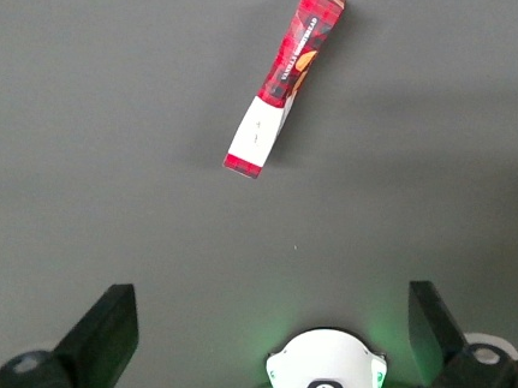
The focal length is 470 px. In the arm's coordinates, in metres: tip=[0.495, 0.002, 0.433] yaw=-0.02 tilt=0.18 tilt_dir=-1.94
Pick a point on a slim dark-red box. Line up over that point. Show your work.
Slim dark-red box: pixel (283, 83)
Going straight down, the gripper lands at: (313, 62)
Offset right in the picture ≈ -0.031 m
Offset up in the picture ≈ -0.010 m
Picture right, in the arm's axes = (cos(yaw), sin(yaw)) = (cos(-0.02), sin(-0.02)) = (1.000, -0.020)
Picture up, in the arm's axes = (-sin(yaw), cos(yaw)) = (0.020, 1.000)
Move = offset right × picture right + offset up × picture up = -0.031 × (1.000, -0.020) + (-0.010) × (0.020, 1.000) = (-0.031, -0.009) m
Goal = tip + move = (0.495, 0.002) + (-0.031, -0.009) = (0.464, -0.007) m
Distance to move = √((-0.031)² + (-0.009)²) = 0.032 m
Lined up to begin with (within 0.02 m)? 0.032 ≥ 0.02, so no
